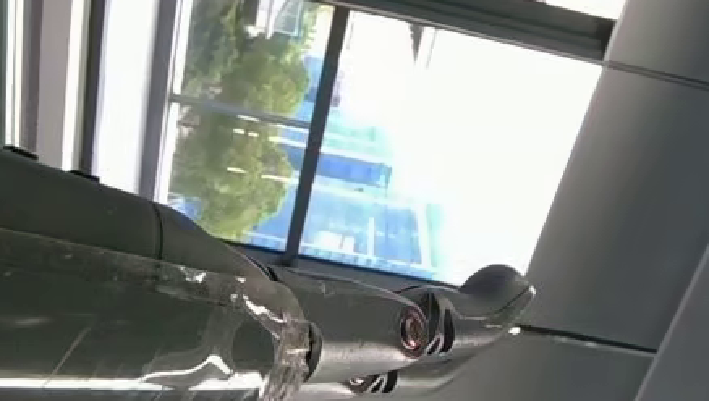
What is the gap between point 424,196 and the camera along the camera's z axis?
3.15 meters

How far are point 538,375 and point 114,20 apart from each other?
93.72 inches

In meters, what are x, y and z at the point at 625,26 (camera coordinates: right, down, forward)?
(1.023, -0.657, 2.661)

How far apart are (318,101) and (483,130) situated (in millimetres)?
694

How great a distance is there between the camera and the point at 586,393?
3.32m

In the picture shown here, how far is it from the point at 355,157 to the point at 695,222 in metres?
1.42

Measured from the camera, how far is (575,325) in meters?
3.25

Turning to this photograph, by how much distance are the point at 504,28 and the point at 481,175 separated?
0.64 m

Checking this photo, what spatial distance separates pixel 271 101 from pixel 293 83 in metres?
0.13

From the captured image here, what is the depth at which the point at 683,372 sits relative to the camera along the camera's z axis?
3174 mm

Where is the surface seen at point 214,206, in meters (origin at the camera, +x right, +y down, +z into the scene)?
(-0.623, 0.019, 3.264)

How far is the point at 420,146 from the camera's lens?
304.9cm

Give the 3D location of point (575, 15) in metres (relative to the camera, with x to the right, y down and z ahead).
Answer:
(0.861, -0.723, 2.748)

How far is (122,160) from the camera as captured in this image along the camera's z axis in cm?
320.2

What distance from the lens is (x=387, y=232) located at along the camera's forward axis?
3248mm

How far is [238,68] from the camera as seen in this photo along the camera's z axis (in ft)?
9.74

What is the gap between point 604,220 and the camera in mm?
3018

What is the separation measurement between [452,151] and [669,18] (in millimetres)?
987
